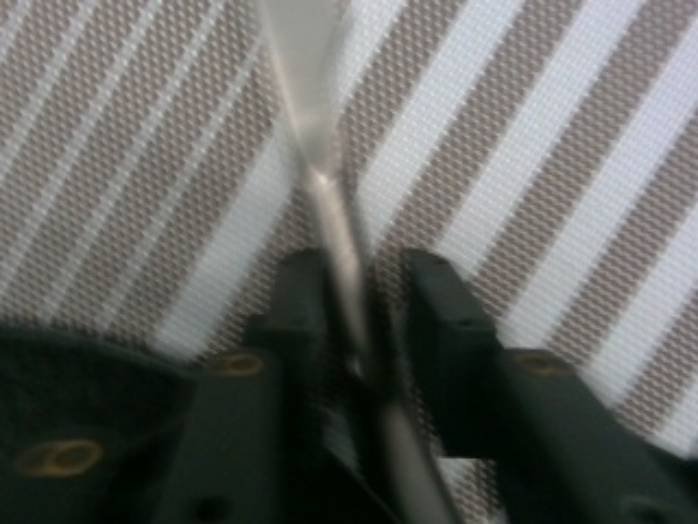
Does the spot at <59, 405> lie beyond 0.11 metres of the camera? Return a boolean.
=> false
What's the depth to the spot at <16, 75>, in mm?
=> 102 millimetres
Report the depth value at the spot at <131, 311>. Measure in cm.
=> 10.8 centimetres
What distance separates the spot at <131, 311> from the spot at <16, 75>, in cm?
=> 6.0 centimetres
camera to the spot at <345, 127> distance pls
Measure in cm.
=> 10.2 centimetres
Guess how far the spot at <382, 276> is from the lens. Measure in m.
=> 0.092 metres
